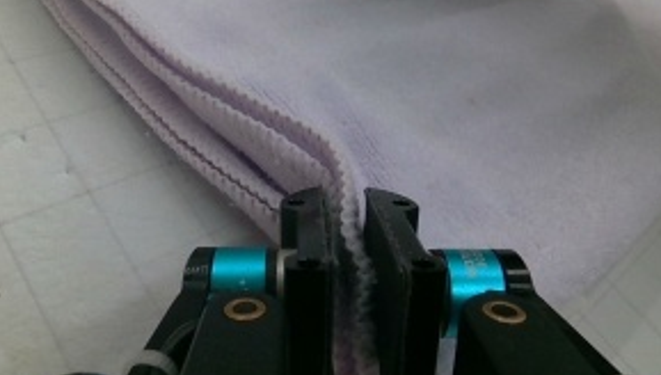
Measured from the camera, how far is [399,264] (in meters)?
0.076

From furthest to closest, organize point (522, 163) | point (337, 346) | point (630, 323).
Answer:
point (522, 163)
point (630, 323)
point (337, 346)

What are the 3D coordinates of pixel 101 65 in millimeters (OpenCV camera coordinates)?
(-59, -31, 124)

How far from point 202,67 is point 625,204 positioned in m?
0.151

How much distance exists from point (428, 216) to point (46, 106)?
10.4 cm

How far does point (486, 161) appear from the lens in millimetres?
166

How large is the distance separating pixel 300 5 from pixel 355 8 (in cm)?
2.3

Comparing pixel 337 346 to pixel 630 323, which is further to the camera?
pixel 630 323

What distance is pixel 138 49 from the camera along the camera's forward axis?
0.111 m

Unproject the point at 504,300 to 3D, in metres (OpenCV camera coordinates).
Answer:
(0.026, 0.017, 0.075)

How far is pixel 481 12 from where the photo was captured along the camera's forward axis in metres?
0.216

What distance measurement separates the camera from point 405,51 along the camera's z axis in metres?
0.185

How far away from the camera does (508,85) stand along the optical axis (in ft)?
0.637

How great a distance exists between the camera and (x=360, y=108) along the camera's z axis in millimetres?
155

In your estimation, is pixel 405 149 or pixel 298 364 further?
pixel 405 149

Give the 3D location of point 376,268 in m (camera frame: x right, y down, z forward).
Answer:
(0.008, 0.014, 0.088)

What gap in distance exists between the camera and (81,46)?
130 millimetres

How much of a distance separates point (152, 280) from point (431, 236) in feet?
0.228

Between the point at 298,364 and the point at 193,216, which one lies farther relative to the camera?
the point at 193,216

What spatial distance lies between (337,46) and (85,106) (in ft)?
0.277

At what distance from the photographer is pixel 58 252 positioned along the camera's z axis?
10.4 centimetres

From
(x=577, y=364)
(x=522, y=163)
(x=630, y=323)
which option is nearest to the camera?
(x=577, y=364)

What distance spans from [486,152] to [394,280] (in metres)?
0.104
